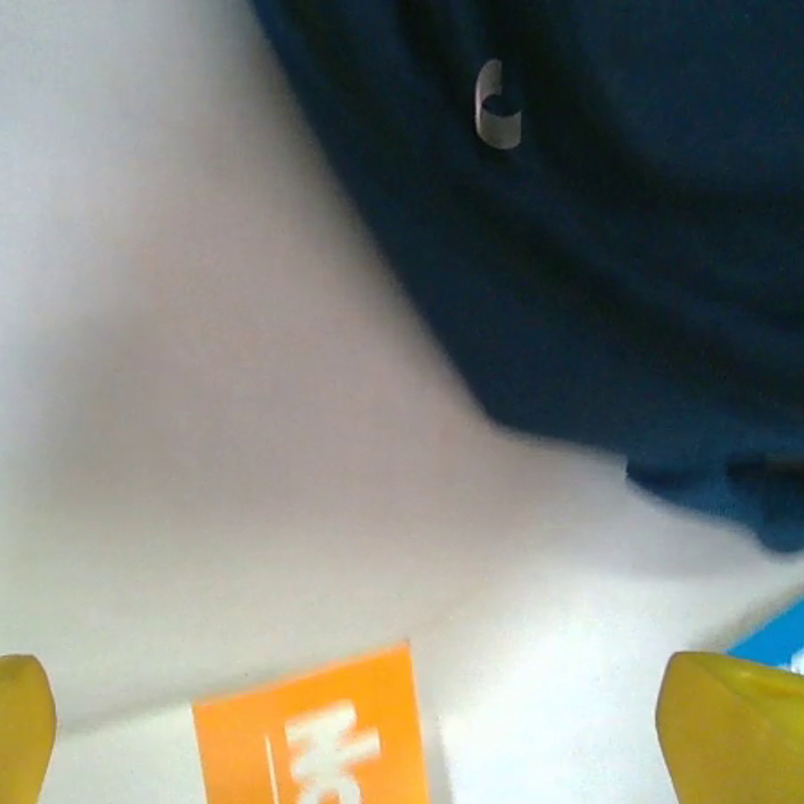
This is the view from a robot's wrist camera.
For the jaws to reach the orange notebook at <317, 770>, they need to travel 1 centimetre left, 10 centimetres down and 6 centimetres forward.
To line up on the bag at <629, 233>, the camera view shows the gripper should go up.
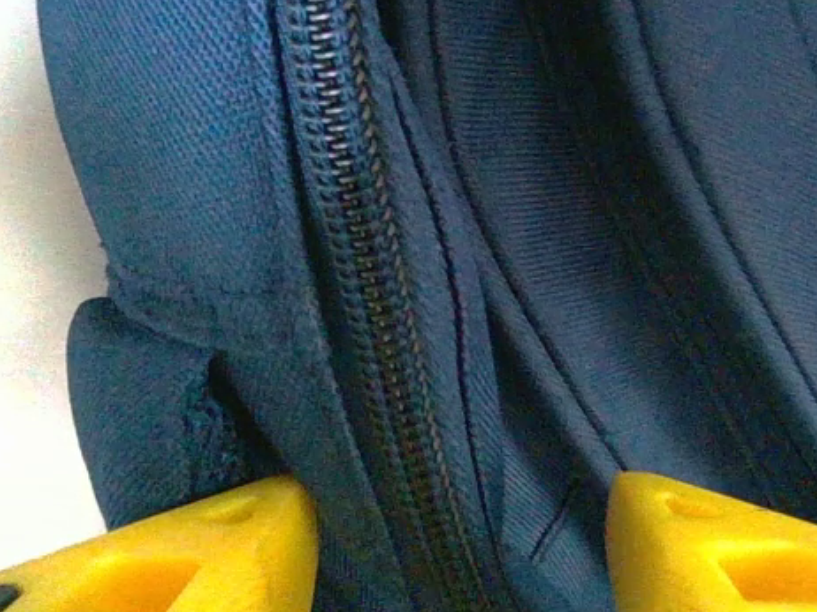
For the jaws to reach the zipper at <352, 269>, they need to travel 1 centimetre left, 4 centimetres up and 1 centimetre back.
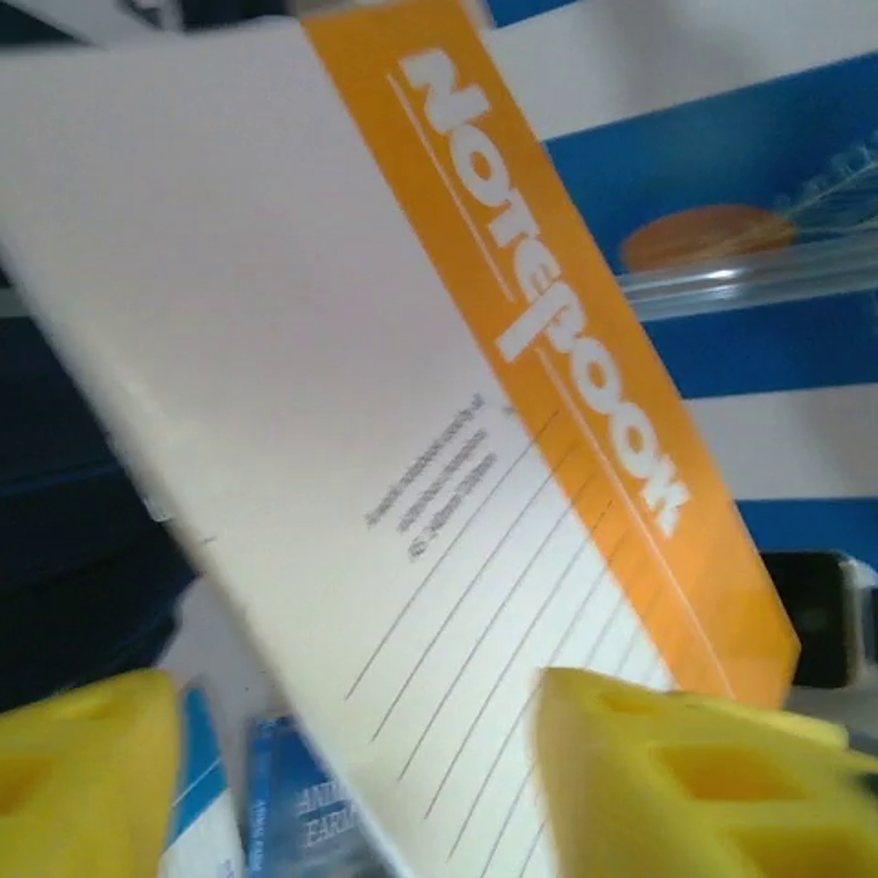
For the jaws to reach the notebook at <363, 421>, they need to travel 0 centimetres right, 2 centimetres up and 4 centimetres forward.
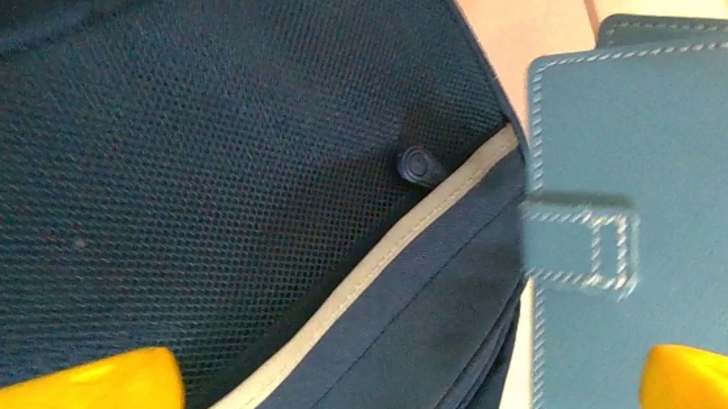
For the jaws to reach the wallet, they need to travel 7 centimetres right, 0 centimetres up and 4 centimetres forward.
